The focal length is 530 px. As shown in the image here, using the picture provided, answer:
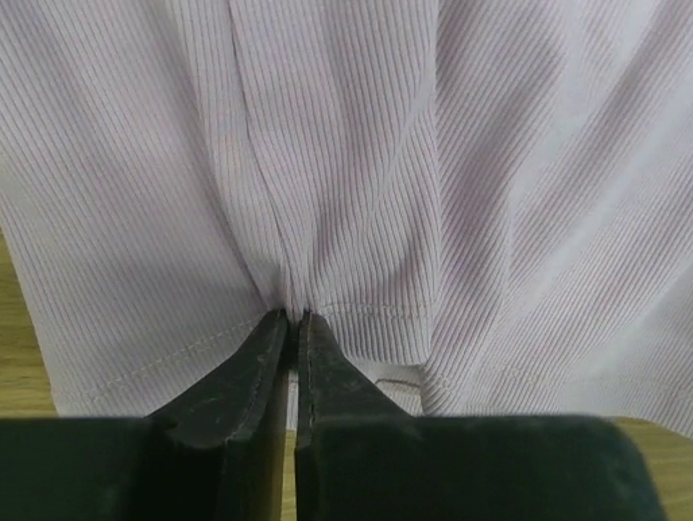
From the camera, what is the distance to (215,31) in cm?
11.7

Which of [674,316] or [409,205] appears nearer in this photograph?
[409,205]

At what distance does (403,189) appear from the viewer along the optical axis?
14.2 centimetres

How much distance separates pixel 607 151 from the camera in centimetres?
16.2

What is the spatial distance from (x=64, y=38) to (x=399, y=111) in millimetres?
79

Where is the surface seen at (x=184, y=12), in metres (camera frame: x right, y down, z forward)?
(-0.036, -0.054, 0.114)

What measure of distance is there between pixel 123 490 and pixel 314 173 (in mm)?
112

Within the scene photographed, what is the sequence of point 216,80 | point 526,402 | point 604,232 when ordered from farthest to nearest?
point 526,402
point 604,232
point 216,80

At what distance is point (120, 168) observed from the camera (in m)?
0.126

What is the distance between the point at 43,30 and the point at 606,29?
0.459 ft

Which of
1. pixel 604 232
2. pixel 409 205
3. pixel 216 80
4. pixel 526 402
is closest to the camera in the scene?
pixel 216 80

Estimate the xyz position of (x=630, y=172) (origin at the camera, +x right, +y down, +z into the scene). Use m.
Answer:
(0.088, -0.027, 0.168)

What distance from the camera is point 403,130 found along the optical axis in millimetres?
133

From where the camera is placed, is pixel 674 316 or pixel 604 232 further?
pixel 674 316

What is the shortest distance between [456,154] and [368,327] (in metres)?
0.055

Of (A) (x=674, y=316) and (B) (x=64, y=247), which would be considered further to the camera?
(A) (x=674, y=316)

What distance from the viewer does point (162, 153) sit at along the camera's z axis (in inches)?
5.04

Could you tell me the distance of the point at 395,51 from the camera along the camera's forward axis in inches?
4.89

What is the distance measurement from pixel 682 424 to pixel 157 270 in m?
0.209

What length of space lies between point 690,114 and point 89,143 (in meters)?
0.172

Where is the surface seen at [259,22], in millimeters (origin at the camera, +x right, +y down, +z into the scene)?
(-20, -54, 118)

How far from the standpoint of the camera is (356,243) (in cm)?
14.5

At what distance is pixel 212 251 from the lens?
0.141 m
